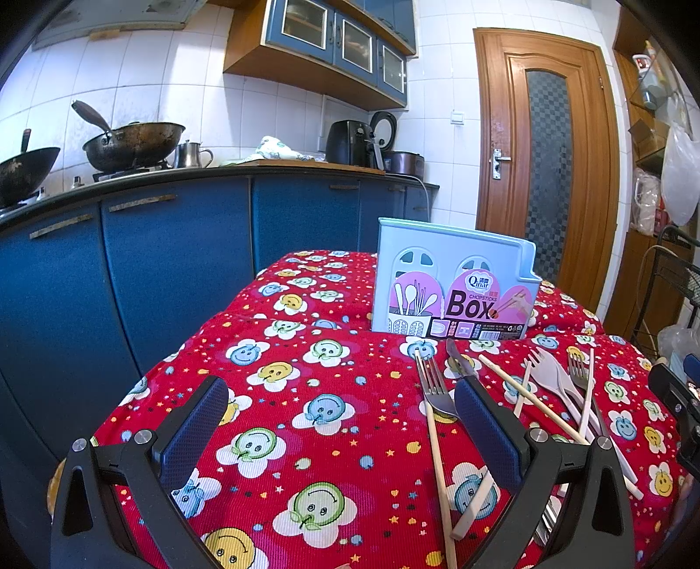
The straight-line distance between the beige fork located at 547,377 and the red smiley tablecloth located at 306,394 is 21 centimeters.
The straight-line distance between the point at 141,295 and the point at 170,133 is 45 centimeters.
The straight-line distance between the point at 484,173 and the point at 487,118 is 34 centimeters.
The straight-line distance between the point at 188,421 and the point at 259,461 is 8 centimeters.
